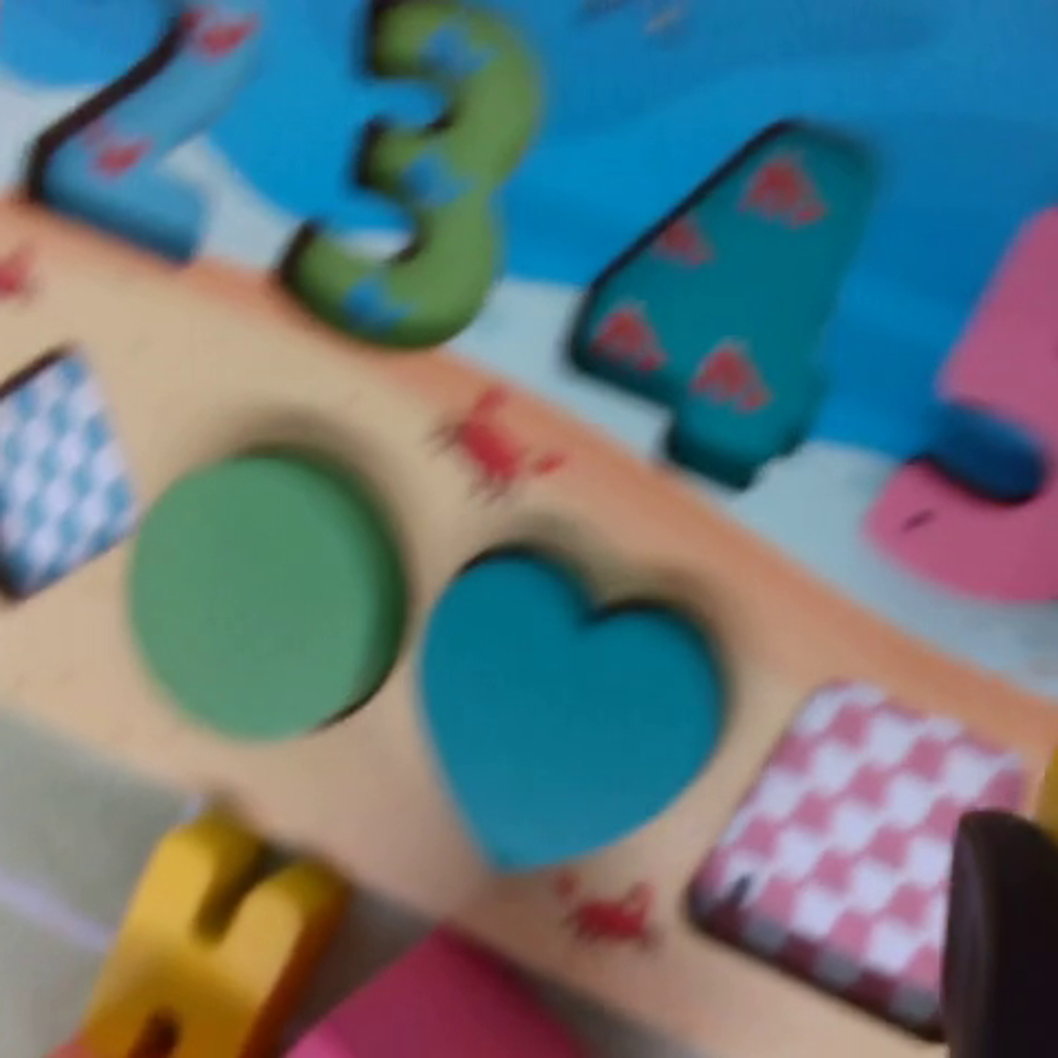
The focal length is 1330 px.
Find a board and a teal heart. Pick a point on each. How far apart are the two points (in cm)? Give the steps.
Board: pixel (631, 155), depth ≈ 14.0 cm
Teal heart: pixel (556, 708), depth ≈ 14.2 cm
Offset across the image ≈ 5.9 cm
Depth offset = 14.2 - 14.0 = 0.2 cm
Straight-line distance = √(offset across the image² + depth offset²) = √(5.9² + 0.2²) = 5.9 cm
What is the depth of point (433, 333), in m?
0.150
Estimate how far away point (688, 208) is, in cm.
14.0
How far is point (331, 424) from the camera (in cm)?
15.2
